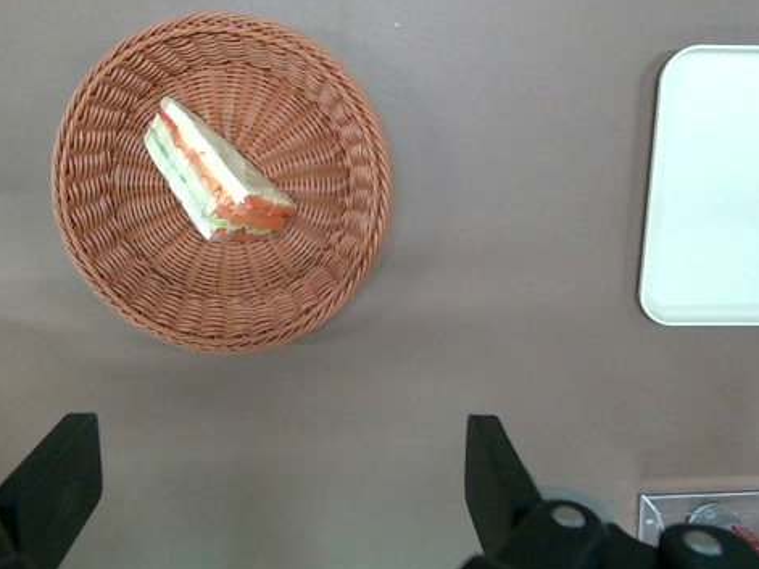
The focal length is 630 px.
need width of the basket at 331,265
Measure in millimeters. 292 mm.
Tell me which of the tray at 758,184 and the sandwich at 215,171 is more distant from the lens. The tray.
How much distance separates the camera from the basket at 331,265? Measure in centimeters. 57.7 cm.
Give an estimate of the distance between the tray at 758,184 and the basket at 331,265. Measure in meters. 0.413 m.
